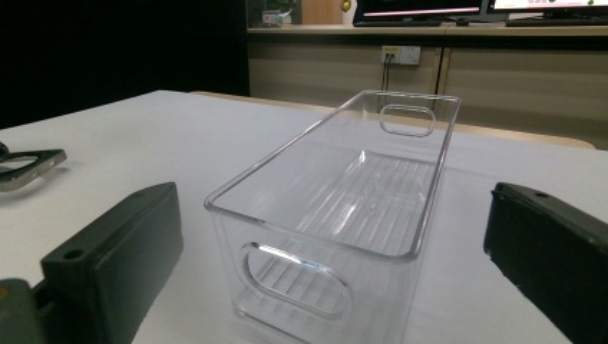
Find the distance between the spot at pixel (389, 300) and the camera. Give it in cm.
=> I'd estimate 12.4 centimetres.
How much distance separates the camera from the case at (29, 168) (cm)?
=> Somewhere near 31.6 centimetres.
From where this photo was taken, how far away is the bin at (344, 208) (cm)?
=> Roughly 27.2 centimetres from the viewpoint.
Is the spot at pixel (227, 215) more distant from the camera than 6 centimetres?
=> Yes.
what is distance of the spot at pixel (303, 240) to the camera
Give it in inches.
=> Approximately 5.0 inches.
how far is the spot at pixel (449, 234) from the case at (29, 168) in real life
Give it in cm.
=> About 40.3 centimetres, straight-line.
